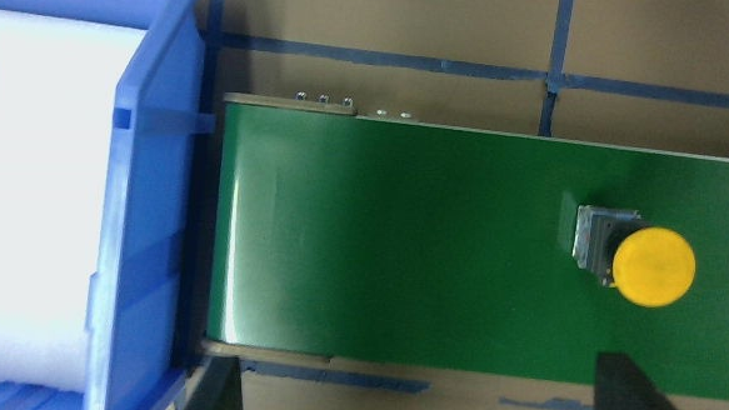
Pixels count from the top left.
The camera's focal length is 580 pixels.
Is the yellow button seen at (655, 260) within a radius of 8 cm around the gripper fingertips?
no
